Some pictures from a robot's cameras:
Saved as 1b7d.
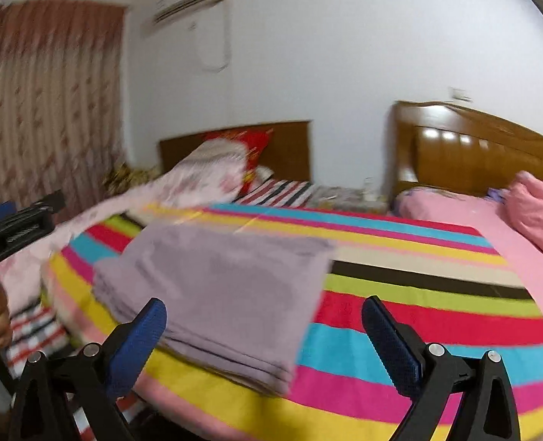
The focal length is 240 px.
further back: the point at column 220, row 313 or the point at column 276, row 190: point at column 276, row 190
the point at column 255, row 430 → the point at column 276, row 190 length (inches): 57.7
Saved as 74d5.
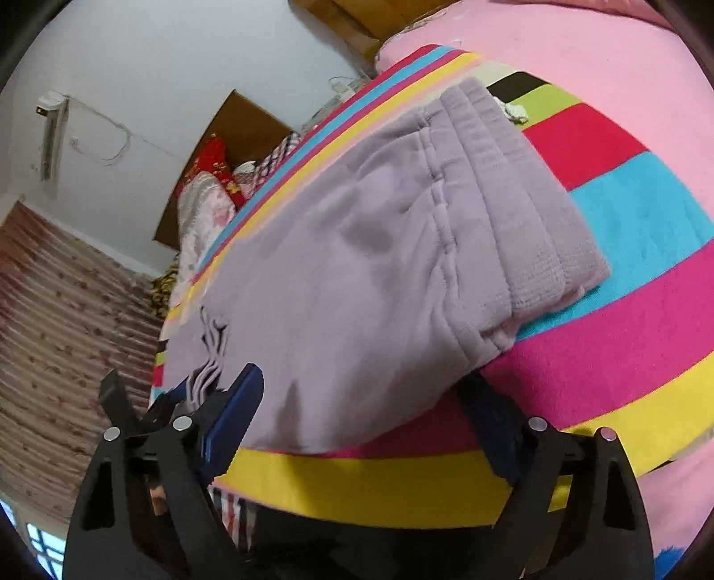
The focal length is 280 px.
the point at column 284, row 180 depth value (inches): 16.5
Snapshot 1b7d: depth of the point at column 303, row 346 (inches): 8.5
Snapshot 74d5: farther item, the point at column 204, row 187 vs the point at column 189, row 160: point at column 189, row 160
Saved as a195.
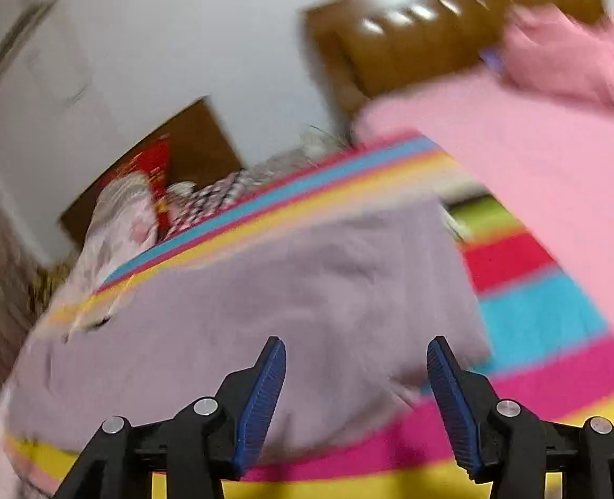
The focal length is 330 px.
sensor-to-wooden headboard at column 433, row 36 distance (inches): 42.6
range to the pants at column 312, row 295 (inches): 10.2
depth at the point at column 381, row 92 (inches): 49.3
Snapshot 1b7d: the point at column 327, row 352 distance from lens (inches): 8.0
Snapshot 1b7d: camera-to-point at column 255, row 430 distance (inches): 5.1
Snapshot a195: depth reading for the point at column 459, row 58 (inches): 43.7
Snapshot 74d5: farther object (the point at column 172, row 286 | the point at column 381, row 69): point at column 172, row 286
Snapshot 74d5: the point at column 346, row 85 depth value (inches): 40.4
